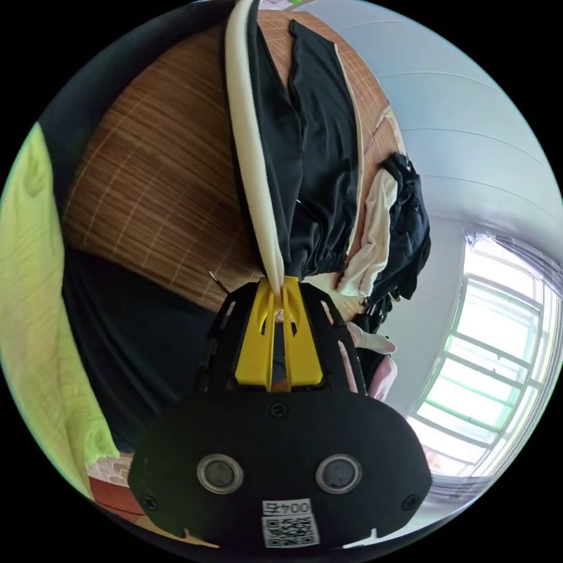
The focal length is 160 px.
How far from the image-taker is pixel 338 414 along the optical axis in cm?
4.2

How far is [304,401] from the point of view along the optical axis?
0.154 feet

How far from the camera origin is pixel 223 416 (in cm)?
4.2

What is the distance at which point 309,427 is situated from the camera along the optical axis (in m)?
0.040

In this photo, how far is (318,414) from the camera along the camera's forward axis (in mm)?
43

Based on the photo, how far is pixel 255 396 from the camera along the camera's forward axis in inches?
1.91

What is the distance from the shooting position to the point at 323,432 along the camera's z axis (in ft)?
0.125

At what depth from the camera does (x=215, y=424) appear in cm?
3.9
